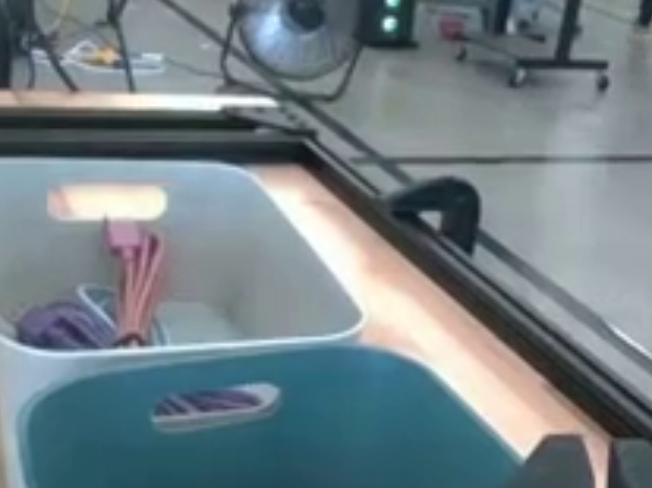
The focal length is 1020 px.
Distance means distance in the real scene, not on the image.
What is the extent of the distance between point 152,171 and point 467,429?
262 mm

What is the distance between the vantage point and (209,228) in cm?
57.1

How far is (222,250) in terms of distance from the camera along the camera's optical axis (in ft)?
1.88

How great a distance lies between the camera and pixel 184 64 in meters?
3.49

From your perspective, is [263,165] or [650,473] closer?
[650,473]

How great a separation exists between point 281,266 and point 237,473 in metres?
0.15

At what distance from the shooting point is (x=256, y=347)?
37.7cm

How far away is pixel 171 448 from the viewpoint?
1.223 feet

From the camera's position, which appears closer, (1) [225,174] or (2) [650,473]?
(2) [650,473]

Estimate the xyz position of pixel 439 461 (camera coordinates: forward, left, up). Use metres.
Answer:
(0.368, -0.042, -0.079)

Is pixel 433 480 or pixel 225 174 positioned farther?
pixel 225 174

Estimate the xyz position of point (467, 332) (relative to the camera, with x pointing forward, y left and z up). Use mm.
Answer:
(597, -84, -52)

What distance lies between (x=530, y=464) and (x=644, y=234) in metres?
2.72

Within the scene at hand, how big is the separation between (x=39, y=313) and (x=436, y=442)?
228 millimetres

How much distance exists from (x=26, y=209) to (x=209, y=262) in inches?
3.76

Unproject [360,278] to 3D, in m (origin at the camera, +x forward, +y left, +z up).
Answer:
(0.648, -0.024, -0.022)

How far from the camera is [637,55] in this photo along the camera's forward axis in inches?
179.67

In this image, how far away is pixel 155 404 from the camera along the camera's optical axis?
0.36 meters

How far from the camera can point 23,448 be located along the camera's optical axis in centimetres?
32.8

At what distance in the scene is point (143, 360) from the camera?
0.36 metres

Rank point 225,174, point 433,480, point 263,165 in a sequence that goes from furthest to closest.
point 263,165
point 225,174
point 433,480

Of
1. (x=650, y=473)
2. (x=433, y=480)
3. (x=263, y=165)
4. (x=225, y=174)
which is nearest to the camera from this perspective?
(x=650, y=473)

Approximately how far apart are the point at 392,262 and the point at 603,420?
0.21m
